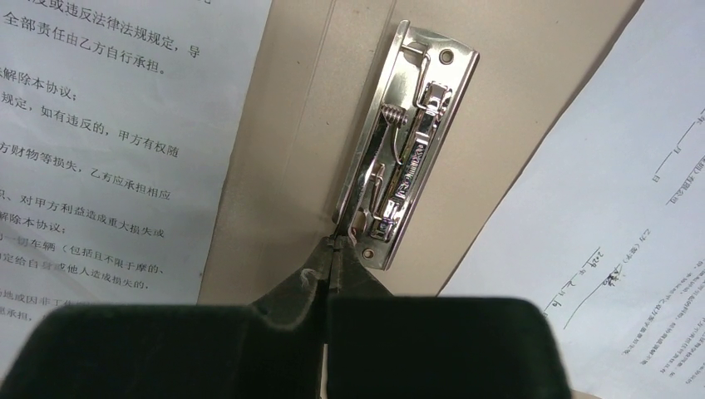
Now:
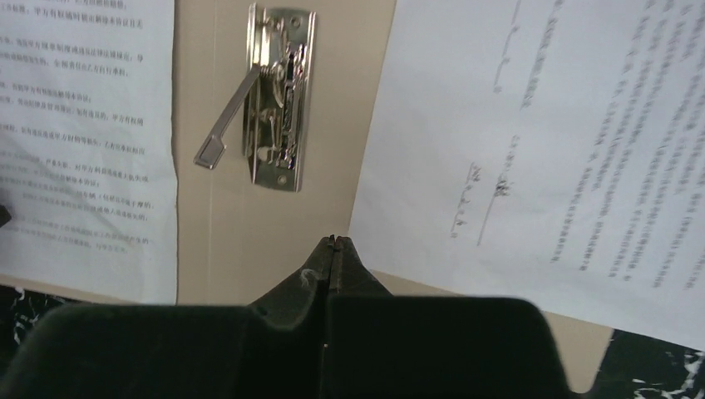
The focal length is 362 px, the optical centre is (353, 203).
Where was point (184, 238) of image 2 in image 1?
hidden
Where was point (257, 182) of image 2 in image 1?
hidden
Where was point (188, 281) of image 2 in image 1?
hidden
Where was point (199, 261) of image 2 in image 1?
hidden
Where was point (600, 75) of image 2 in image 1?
out of view
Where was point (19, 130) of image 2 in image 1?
out of view
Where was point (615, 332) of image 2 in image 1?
out of view
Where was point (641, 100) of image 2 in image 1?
out of view
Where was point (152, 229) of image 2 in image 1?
hidden
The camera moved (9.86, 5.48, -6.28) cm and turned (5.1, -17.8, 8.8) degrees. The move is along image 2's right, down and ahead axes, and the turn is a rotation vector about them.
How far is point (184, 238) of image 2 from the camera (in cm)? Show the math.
In image 1: hidden, so can't triangulate
Depth ≈ 23.2 cm
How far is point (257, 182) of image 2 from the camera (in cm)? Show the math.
In image 1: hidden, so can't triangulate
Depth ≈ 21.6 cm
